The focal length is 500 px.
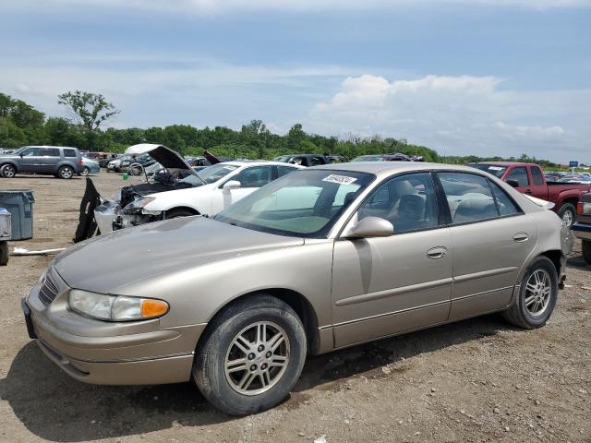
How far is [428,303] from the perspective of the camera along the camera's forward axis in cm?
390

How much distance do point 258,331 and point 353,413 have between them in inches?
32.3

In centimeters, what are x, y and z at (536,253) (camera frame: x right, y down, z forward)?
(220, 29, 461)

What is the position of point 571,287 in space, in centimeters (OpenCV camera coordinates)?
(362, 87, 663)

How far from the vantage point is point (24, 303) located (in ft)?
11.2

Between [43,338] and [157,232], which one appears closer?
[43,338]

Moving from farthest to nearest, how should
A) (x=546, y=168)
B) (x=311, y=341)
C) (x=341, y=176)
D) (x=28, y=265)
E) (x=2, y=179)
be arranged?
1. (x=546, y=168)
2. (x=2, y=179)
3. (x=28, y=265)
4. (x=341, y=176)
5. (x=311, y=341)

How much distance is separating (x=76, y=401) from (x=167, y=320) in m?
1.04

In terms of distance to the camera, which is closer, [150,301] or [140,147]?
[150,301]

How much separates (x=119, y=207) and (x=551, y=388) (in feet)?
21.4

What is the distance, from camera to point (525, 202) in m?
4.79

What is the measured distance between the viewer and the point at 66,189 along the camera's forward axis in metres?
20.8

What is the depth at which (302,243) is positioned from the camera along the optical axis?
134 inches

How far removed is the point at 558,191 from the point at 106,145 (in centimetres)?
6908

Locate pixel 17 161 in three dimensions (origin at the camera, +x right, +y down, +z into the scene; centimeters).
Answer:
(-1448, -310, 2623)

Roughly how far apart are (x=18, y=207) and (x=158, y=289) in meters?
6.90

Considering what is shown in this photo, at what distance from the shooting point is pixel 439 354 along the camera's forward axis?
166 inches

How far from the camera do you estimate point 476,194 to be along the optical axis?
4.48 meters

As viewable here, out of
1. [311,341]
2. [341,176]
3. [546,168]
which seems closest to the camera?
[311,341]

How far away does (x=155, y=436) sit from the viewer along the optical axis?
2918 mm

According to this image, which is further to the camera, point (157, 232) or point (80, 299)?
point (157, 232)

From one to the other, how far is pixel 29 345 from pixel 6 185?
20.0m

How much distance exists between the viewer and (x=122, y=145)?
7581cm
